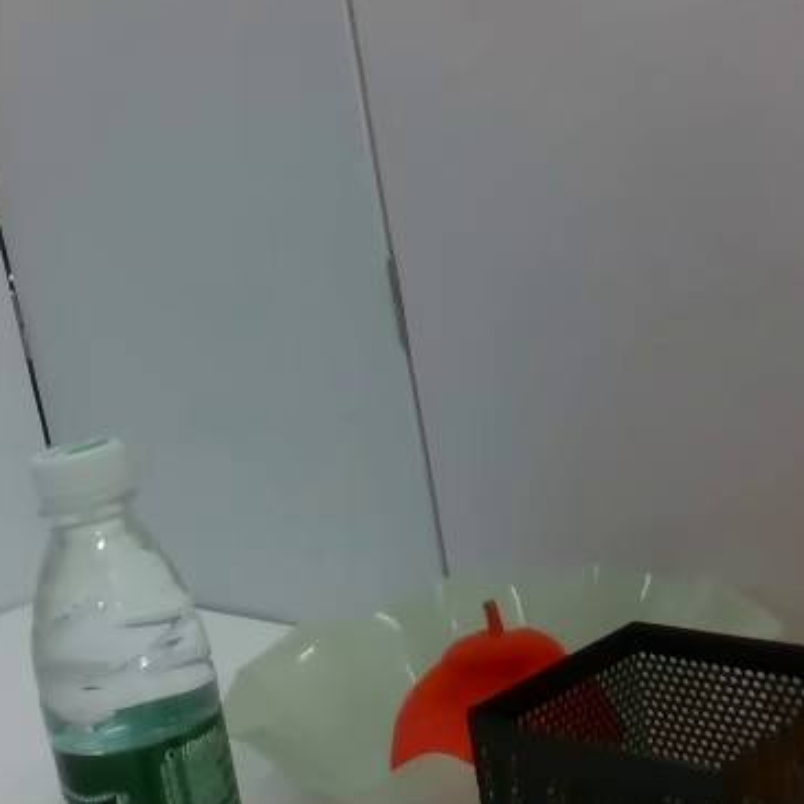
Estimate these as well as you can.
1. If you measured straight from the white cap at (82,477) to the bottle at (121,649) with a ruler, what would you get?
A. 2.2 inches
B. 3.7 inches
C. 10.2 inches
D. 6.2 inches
A
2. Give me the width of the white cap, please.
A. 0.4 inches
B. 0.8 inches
B
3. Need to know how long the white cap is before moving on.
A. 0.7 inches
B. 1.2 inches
B
